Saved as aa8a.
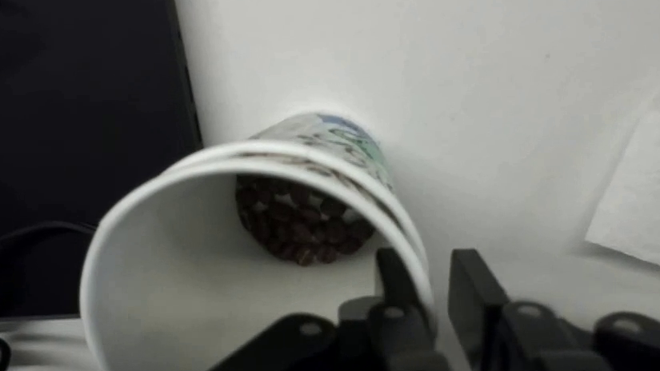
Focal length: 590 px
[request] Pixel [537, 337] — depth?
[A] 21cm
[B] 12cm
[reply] B
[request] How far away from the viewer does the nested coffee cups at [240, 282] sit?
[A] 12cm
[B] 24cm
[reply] B
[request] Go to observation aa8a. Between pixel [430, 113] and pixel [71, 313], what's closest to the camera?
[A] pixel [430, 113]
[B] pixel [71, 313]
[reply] A
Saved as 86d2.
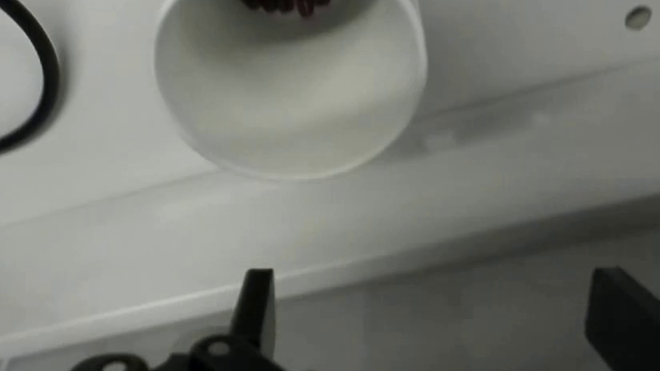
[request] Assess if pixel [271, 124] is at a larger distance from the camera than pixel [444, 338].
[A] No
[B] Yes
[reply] A
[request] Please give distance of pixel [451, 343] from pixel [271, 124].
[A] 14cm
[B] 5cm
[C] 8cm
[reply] A
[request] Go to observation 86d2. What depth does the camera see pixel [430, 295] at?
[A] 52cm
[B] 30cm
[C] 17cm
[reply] B
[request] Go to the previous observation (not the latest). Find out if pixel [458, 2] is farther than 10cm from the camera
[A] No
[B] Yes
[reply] B
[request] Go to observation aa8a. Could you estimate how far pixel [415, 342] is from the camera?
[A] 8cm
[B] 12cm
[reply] B
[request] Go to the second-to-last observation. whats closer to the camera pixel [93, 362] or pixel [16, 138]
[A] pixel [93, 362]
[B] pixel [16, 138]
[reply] B
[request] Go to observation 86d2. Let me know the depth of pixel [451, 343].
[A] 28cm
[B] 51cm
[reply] A
